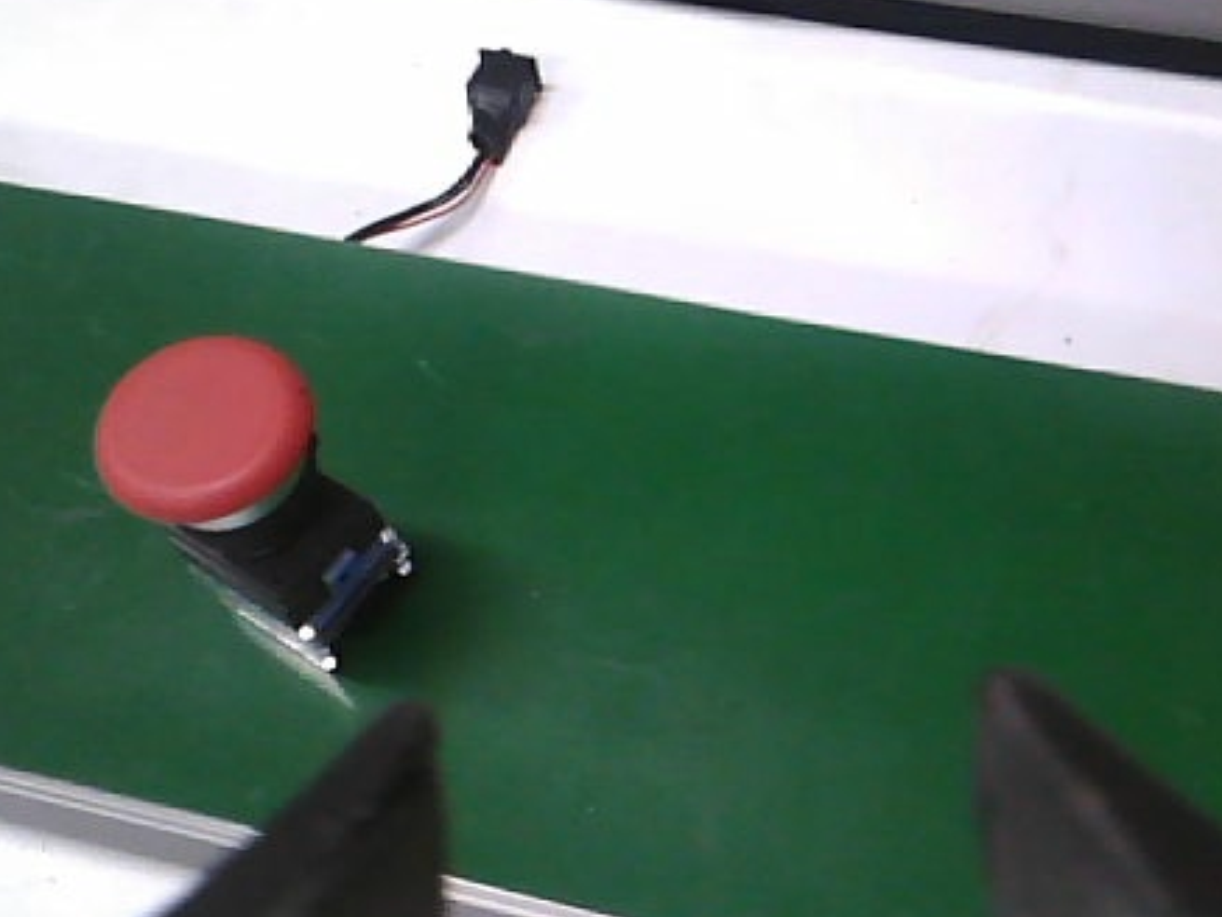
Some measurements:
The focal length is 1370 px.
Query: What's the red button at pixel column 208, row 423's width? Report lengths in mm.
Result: About 36 mm
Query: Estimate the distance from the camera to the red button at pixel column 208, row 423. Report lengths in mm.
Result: About 236 mm
